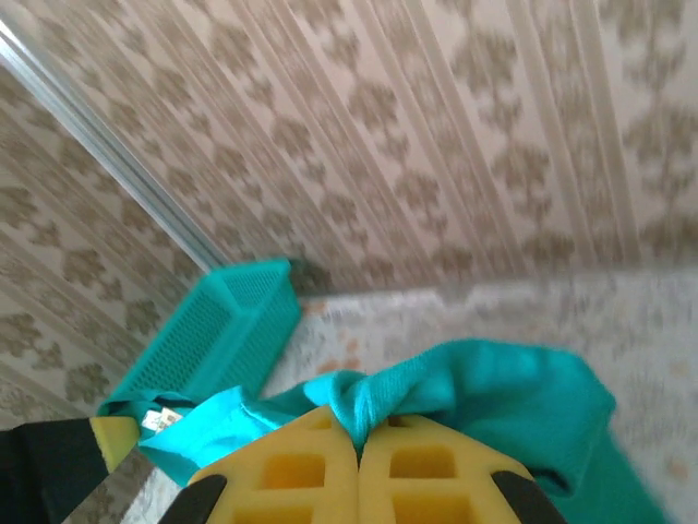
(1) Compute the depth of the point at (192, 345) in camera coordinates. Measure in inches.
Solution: Approx. 32.8 in
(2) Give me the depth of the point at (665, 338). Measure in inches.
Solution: Approx. 17.3 in
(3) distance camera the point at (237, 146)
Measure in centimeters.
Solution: Approx. 66.3 cm
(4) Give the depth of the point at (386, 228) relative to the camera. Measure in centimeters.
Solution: Approx. 67.3 cm
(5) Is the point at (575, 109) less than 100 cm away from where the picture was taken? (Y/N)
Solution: Y
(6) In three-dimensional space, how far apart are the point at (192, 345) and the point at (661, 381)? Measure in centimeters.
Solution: Approx. 74.7 cm
